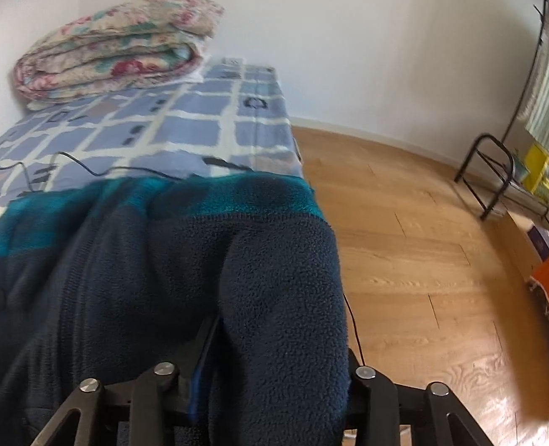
Q1. What's the distance from my viewpoint to the point at x=318, y=335 in millimetres?
A1. 72 millimeters

Q2. Which is closer to where the photo was taken from, the point at x=252, y=40 or the point at x=355, y=101?
A2. The point at x=252, y=40

Q3. Camera-to-point at x=343, y=133 range in millimetres?
A3. 1309 millimeters

Q4. What's the as-the-crow-flies distance from the point at x=355, y=101 to the point at x=181, y=138 in millimetres?
A4. 1122 millimeters

Q5. whats closer to the camera the point at x=181, y=138 or the point at x=81, y=99
A5. The point at x=181, y=138

Q6. Straight-line distance, the point at x=318, y=335 to the point at x=442, y=146 in millimetres?
A6. 1804 millimeters

